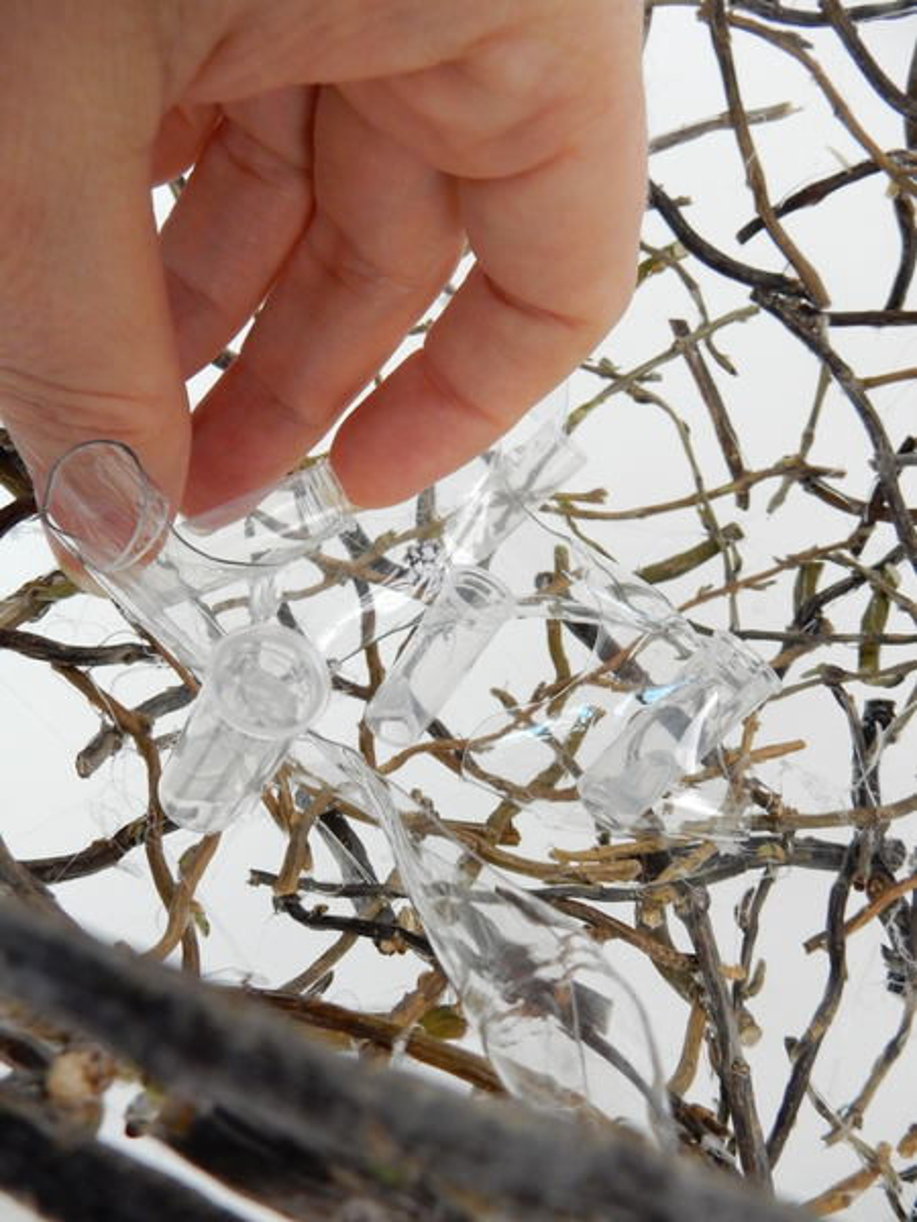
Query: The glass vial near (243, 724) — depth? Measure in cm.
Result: Seen from the camera, the glass vial near (243, 724) lies at a depth of 21.5 centimetres.
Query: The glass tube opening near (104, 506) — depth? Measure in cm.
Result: Seen from the camera, the glass tube opening near (104, 506) lies at a depth of 24.9 centimetres.
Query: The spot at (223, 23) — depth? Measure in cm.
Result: Seen from the camera, the spot at (223, 23) lies at a depth of 25.8 centimetres.
